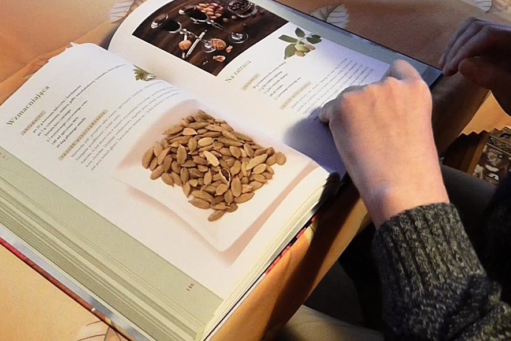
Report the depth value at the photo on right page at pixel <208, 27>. 38.5 inches.
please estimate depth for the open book 32.3 inches, roughly.
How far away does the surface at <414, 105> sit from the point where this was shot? It's 33.9 inches away.
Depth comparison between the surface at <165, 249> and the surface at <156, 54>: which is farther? My answer is the surface at <156, 54>.
